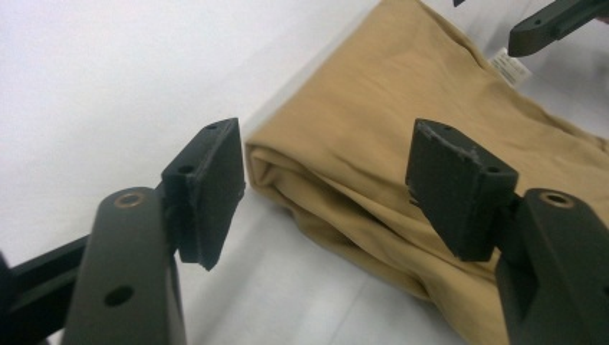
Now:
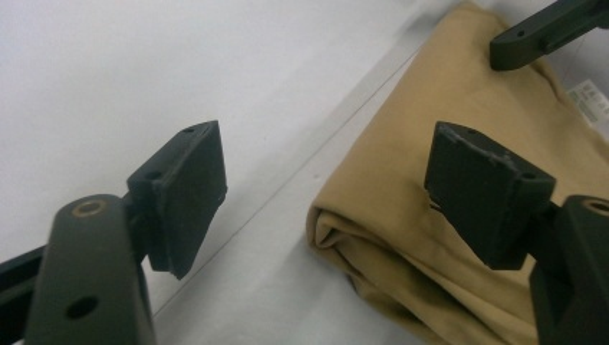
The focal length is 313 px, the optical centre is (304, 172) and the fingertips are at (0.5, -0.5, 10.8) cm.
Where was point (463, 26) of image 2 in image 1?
[390, 12]
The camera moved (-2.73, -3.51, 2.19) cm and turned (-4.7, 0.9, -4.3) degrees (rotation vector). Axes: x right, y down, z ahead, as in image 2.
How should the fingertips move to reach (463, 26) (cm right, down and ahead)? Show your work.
Match in image 1: (390, 12)
Lens distortion: small
With the camera's turn undone = (390, 12) rotated by (4.7, -0.9, 4.3) degrees = (402, -14)
Parallax in x = 402 − 463 = -61 px
Pixels from centre = 402 − 304 = 98 px
Depth = (focal length × move right − pixels from centre × move ahead) ÷ parallax = (313 × (-2.73) − 98 × 2.19) ÷ (-61) = (-854.49 − 214.62) ÷ (-61) = -1069.11 ÷ (-61) = 17.5 cm
Right of the camera ≈ 9.0 cm
Down from the camera ≈ -8.3 cm
From the fingertips = (right, down, depth) − fingertips = (9.0, -8.3, 17.5) − (0.5, -0.5, 10.8) = (8.5, -7.8, 6.7) cm
Would the fingertips close on that exact spot? no
